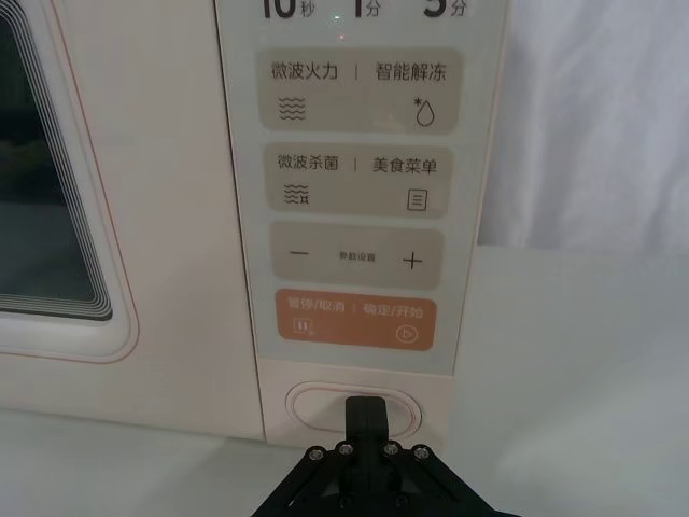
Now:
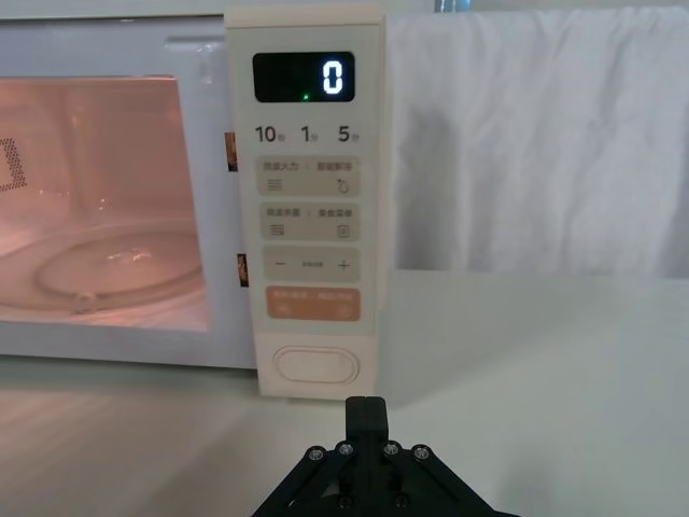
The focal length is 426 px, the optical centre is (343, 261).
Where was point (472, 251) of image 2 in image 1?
[537, 222]
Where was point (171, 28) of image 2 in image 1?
out of view
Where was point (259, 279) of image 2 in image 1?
[265, 276]
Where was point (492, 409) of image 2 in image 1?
[617, 476]
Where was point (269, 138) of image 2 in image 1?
[283, 11]
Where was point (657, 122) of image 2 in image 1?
out of view
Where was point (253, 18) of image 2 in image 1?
out of view
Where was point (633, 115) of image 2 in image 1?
out of view
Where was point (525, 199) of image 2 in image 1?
[614, 158]
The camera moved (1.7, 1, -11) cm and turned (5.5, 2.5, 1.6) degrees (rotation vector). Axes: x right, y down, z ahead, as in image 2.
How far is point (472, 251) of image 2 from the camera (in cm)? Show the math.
Same point in image 1: (537, 222)
Lens distortion: small
Without the rotation = (537, 222) rotated by (-5.5, -2.5, -1.6) degrees = (514, 258)
Shift in x = 514 - 472 = 42 px
Pixels from centre = 514 - 343 = 171 px
Depth = (focal length * move right - pixels from centre * move ahead) / shift = (426 * 1.7 - 171 * (-11)) / 42 = (724.2 - (-1881)) / 42 = 2605.2 / 42 = 62.0 cm
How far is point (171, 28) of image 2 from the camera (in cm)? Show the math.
Same point in image 1: out of view, so can't triangulate
Depth by eye ≈ 21.4 cm
